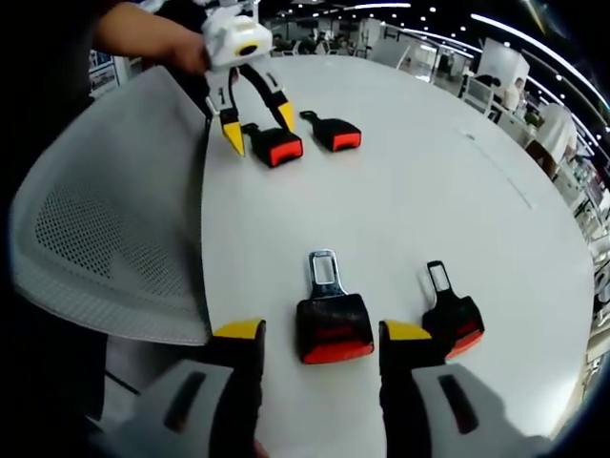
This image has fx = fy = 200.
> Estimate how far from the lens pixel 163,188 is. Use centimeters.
18.0 cm.
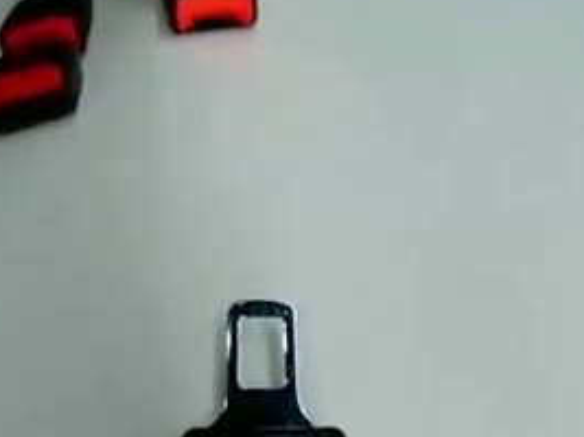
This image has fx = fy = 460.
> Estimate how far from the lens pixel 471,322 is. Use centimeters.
16.2 cm.
